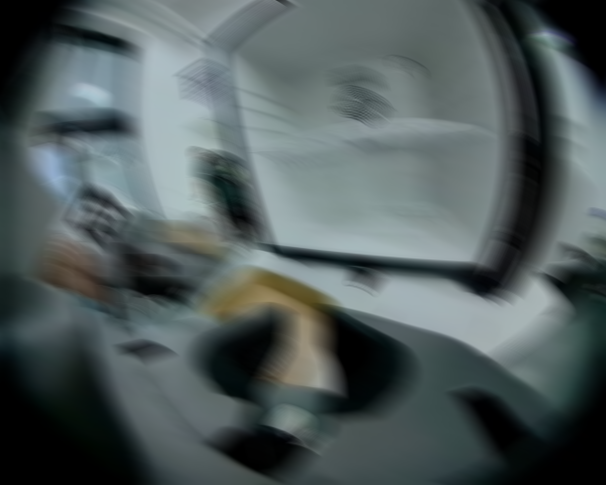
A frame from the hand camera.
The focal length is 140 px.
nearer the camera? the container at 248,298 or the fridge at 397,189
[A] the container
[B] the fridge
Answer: [A] the container
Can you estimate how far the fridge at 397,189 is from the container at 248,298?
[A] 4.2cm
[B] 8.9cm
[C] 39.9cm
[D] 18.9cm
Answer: [C] 39.9cm
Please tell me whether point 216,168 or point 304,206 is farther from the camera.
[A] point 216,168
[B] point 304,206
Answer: [A] point 216,168
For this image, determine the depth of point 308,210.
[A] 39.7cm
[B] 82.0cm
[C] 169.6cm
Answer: [A] 39.7cm
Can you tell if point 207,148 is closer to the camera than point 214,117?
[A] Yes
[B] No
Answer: [B] No
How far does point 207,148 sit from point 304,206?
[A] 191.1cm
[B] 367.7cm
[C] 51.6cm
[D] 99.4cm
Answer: [B] 367.7cm
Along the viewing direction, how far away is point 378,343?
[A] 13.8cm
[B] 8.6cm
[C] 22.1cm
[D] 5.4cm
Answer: [D] 5.4cm
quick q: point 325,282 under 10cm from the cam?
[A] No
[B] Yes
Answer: [A] No
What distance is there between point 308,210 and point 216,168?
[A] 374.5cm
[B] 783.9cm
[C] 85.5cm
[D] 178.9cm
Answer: [D] 178.9cm
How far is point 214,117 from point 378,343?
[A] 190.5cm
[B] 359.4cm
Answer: [B] 359.4cm
